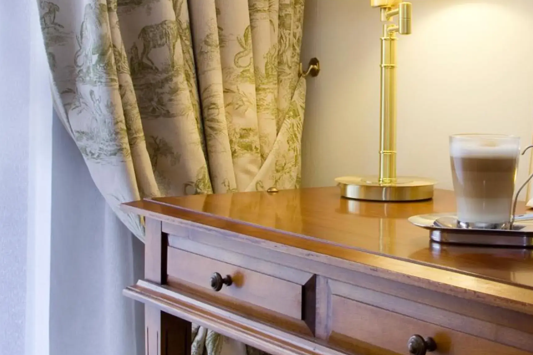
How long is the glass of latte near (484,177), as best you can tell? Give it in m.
0.11
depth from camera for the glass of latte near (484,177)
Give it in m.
1.58
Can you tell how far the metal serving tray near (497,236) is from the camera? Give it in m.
1.54
